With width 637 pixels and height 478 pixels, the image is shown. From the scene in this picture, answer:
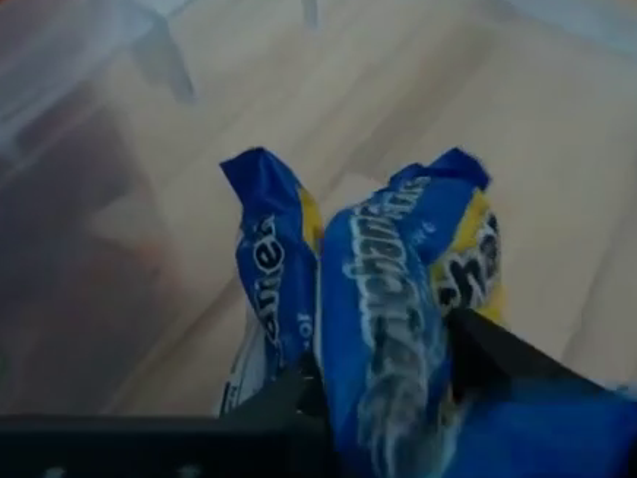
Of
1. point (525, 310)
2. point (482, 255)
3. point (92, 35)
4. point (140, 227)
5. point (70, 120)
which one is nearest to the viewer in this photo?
point (482, 255)

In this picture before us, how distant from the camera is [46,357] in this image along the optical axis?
0.214 metres

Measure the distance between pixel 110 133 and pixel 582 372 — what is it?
275mm

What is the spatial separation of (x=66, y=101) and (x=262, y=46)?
11.9 centimetres

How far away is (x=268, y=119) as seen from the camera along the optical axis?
0.282 metres

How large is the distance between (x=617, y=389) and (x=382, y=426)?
189mm

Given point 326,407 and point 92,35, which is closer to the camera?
point 326,407

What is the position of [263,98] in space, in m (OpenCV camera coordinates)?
(-0.032, -0.084, 0.290)

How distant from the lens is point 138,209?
0.826ft

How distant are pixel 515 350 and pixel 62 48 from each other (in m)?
0.329

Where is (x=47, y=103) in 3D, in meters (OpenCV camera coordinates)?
(-0.152, -0.077, 0.287)

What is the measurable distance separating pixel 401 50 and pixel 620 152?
0.507 ft

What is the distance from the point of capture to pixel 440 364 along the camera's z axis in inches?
3.14

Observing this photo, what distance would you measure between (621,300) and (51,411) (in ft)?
0.871

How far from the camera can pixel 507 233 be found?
24.3 cm

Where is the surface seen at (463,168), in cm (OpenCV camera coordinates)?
(3.8, -1.8, 12.1)

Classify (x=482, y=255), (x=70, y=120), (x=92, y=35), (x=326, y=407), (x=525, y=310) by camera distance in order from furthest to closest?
(x=92, y=35)
(x=70, y=120)
(x=525, y=310)
(x=482, y=255)
(x=326, y=407)

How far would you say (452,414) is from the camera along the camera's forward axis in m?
0.079

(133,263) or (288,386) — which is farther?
(133,263)

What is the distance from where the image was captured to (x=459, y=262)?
10.4 centimetres

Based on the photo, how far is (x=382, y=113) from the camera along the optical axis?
28.5cm

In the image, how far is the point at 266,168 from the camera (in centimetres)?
12.1

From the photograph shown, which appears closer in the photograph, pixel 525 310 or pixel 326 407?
pixel 326 407
